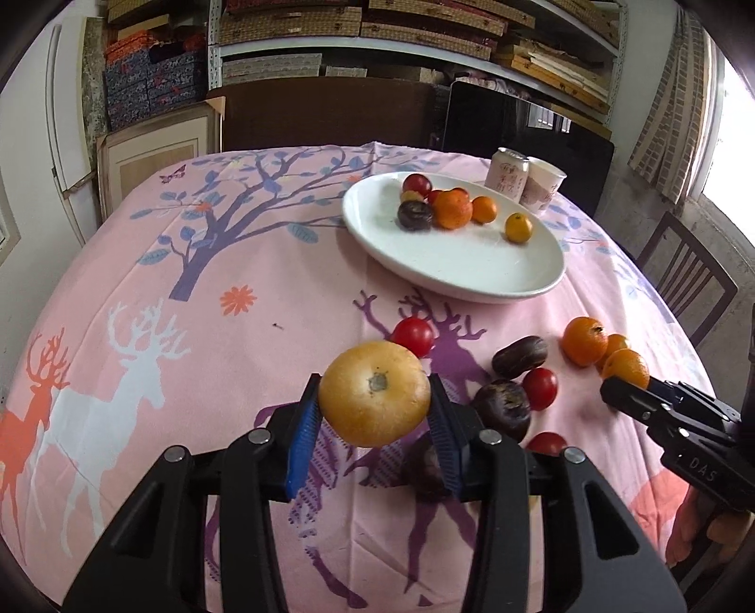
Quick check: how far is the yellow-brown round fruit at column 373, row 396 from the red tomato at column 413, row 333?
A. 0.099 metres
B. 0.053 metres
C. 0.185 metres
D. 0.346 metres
A. 0.099 metres
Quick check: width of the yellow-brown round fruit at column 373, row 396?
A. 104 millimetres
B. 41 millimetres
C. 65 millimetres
B. 41 millimetres
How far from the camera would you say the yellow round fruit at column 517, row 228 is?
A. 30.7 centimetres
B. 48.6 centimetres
A. 30.7 centimetres
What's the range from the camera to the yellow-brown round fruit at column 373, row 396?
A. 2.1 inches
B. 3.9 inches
B. 3.9 inches
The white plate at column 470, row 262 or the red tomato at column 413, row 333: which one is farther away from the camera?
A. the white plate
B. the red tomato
A. the white plate
